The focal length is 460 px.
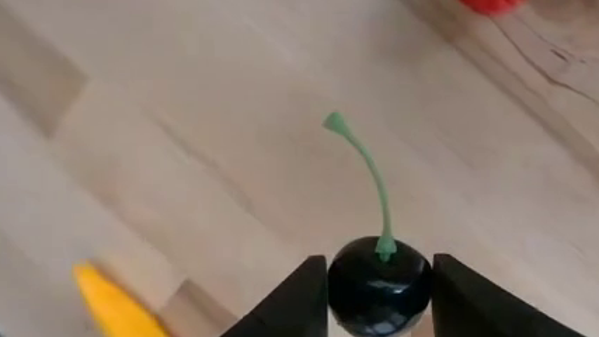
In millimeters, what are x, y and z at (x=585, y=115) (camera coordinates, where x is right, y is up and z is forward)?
(84, 16, 126)

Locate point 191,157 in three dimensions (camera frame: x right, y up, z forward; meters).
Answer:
(-0.037, 0.003, 0.162)

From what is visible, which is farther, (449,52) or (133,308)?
(133,308)

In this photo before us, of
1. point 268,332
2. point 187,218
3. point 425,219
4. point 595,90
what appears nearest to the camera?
point 268,332

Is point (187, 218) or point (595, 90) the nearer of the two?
point (595, 90)

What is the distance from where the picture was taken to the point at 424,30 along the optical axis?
0.13 metres

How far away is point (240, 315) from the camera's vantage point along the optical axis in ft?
0.58

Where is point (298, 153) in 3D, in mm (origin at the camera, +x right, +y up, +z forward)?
(0, 5, 152)

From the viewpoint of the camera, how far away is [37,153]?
178mm

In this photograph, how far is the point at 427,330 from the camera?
0.527ft

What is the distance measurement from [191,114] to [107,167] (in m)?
0.04

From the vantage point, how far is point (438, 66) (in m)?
0.13

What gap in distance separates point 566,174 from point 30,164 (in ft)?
0.62

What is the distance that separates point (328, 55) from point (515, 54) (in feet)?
0.18

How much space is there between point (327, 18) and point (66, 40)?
0.292 ft

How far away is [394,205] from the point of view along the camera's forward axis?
0.489 feet

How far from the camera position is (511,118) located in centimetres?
13.2

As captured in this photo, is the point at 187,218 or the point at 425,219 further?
the point at 187,218

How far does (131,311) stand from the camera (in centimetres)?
18.1

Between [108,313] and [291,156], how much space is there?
0.316ft

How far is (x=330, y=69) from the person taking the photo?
14.2cm

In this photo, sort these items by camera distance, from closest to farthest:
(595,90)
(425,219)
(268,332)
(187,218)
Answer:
(268,332) < (595,90) < (425,219) < (187,218)

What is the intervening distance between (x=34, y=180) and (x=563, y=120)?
0.19 meters
